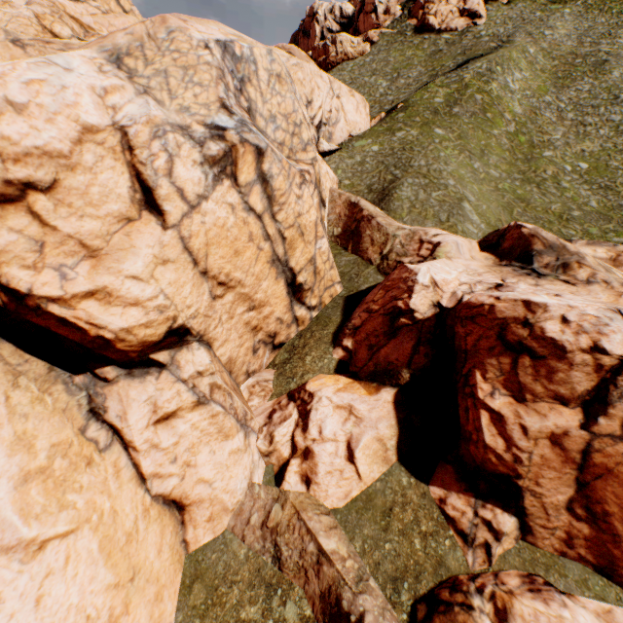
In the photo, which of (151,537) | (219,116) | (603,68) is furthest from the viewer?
(603,68)

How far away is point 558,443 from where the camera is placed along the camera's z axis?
34.7 feet

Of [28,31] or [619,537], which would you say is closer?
[619,537]

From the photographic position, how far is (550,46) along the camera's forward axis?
48031 mm

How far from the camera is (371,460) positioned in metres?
13.4

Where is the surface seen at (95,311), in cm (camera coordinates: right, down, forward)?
(-678, 2, 980)

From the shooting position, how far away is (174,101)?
1177 cm

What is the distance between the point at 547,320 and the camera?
1162cm

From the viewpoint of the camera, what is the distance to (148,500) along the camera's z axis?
11.7m

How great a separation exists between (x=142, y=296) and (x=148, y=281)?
536 millimetres

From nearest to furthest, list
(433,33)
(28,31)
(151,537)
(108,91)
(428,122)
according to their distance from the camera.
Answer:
(108,91) → (151,537) → (28,31) → (428,122) → (433,33)

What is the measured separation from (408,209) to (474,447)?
1954 cm

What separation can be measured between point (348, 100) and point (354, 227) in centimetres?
2095

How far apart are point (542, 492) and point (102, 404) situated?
53.4ft

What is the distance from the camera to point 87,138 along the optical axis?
9.80 m

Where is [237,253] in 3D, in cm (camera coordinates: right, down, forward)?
(-324, -252, 1356)

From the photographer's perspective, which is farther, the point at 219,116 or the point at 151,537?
the point at 219,116

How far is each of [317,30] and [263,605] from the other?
99.4 m

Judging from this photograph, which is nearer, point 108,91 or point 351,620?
point 351,620

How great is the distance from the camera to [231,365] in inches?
608

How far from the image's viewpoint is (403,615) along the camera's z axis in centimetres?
1000

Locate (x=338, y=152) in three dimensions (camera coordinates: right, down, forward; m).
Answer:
(2.84, -16.91, 33.09)

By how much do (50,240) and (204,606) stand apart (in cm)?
1306
